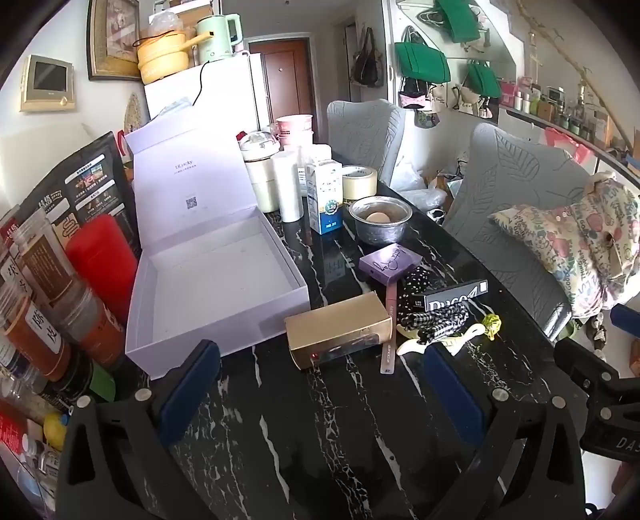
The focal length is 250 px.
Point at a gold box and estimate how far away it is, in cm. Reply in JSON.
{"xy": [340, 328], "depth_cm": 22.8}
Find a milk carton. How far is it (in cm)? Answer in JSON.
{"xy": [325, 196], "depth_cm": 38.1}
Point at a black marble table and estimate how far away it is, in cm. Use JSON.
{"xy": [340, 420], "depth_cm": 19.9}
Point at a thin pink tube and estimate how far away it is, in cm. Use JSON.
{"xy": [388, 358], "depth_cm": 23.0}
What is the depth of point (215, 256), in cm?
39.6
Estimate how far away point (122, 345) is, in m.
0.248
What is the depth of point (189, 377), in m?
0.077
